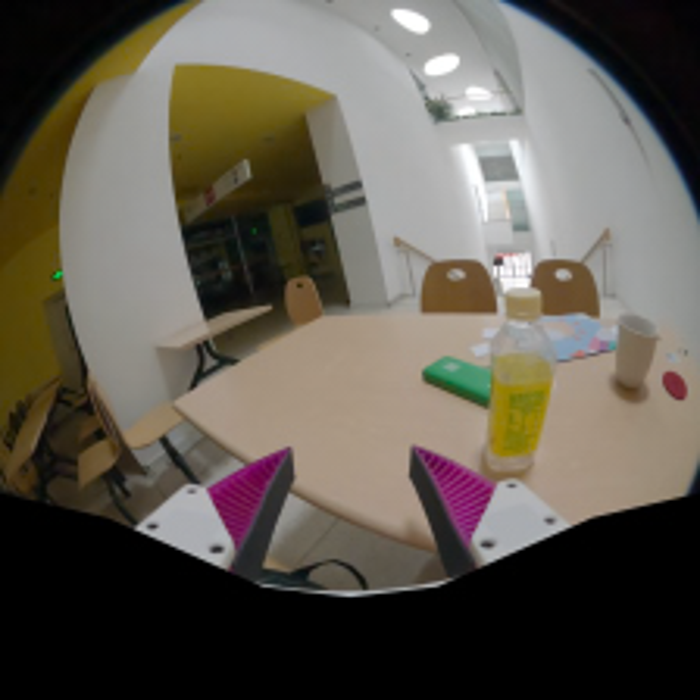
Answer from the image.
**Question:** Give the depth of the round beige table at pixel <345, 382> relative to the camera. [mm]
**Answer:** 482 mm

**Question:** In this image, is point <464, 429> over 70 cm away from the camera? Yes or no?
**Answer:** No

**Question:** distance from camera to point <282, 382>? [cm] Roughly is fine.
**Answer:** 53 cm

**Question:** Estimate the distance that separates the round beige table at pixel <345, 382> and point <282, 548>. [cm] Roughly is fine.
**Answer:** 90 cm

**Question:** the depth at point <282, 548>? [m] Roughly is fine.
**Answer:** 0.88 m

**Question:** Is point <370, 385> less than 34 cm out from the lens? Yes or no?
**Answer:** No

